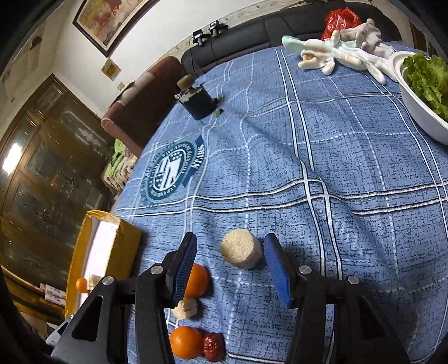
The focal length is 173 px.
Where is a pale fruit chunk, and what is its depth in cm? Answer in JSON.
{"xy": [241, 252], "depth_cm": 11.9}
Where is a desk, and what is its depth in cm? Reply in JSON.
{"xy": [336, 168], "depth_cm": 13.8}
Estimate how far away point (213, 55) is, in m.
1.025
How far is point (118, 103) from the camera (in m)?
0.940
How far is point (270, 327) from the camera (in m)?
0.102
